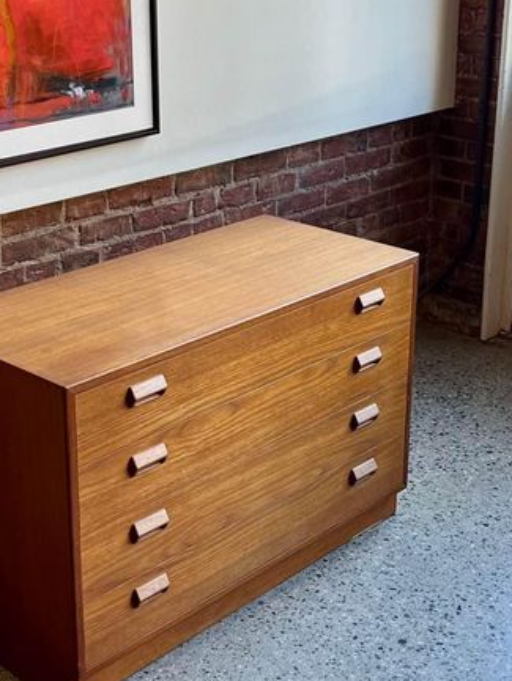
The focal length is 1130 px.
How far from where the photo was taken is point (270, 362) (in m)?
2.46

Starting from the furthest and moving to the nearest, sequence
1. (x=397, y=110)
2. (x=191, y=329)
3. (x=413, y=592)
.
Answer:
(x=397, y=110), (x=413, y=592), (x=191, y=329)

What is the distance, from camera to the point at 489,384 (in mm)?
3801

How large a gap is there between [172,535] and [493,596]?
0.85 metres

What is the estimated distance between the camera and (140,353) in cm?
219

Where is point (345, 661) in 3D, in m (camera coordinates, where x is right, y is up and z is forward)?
(0.19, -0.69, 2.50)

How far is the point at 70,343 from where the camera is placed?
2.22 meters

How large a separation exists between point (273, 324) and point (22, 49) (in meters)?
0.87

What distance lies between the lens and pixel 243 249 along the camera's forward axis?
280cm

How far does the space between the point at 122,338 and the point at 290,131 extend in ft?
4.42

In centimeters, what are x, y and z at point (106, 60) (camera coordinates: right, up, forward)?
(-37, 70, 276)

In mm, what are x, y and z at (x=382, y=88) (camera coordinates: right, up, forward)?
(408, 819, 3646)

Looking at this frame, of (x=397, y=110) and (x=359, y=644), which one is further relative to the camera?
(x=397, y=110)

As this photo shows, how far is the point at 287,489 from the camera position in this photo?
2622 mm

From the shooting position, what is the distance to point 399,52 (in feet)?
12.0

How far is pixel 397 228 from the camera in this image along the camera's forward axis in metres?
4.07

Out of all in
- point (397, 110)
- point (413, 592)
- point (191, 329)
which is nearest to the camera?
point (191, 329)

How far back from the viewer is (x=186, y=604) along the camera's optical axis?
246 centimetres

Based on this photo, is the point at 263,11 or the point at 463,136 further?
the point at 463,136

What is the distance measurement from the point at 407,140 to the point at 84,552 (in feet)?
7.49

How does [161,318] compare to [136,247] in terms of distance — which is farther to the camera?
[136,247]

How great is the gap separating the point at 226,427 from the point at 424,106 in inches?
72.8

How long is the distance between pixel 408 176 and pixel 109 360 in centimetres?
215
